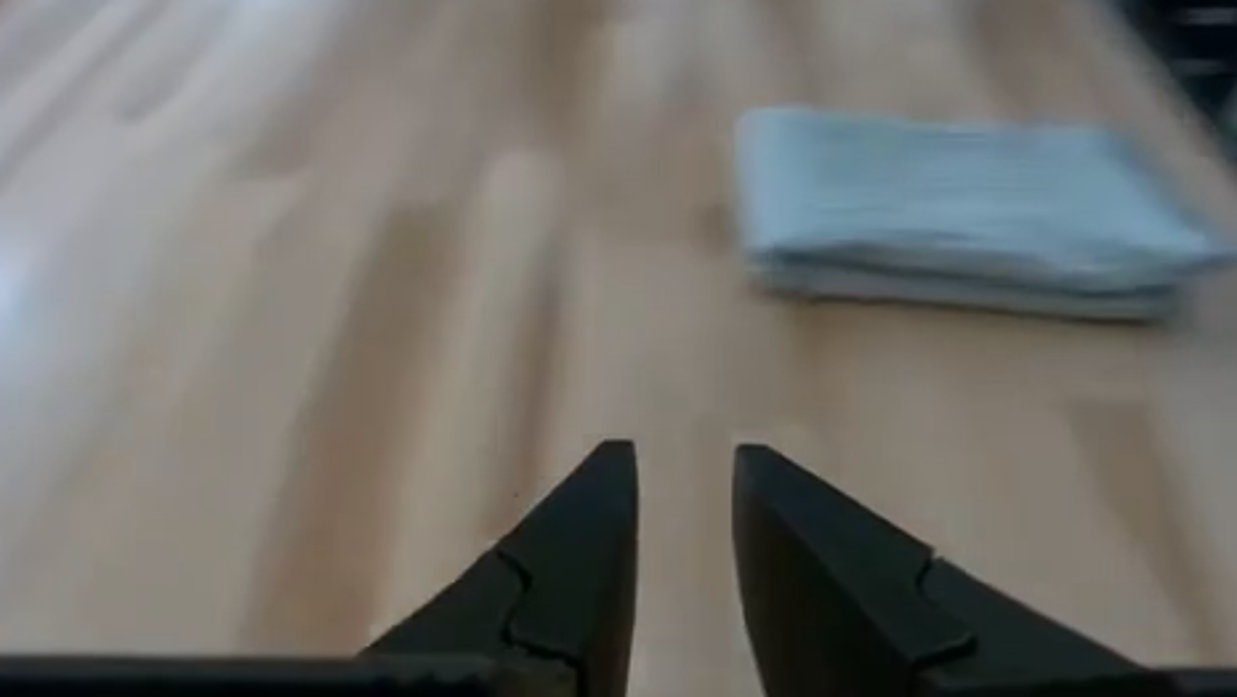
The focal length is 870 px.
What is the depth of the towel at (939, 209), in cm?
38.9
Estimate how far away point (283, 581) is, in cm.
26.1
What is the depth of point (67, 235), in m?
0.378
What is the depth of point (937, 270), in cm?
33.8
